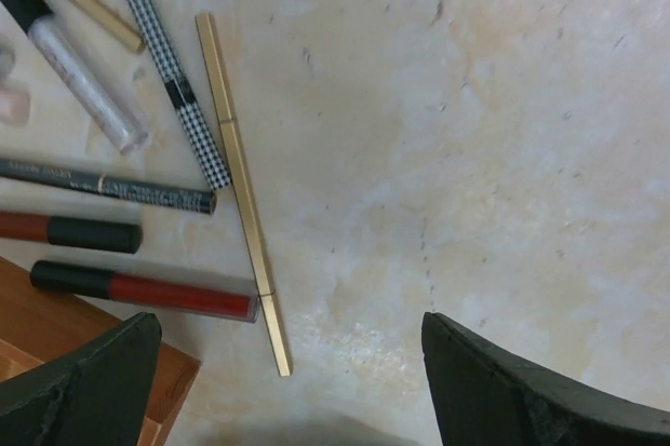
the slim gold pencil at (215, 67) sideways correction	left: 1.1 inches
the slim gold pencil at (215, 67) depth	7.1 inches
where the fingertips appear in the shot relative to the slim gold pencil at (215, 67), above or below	below
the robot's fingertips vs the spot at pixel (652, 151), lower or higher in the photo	lower
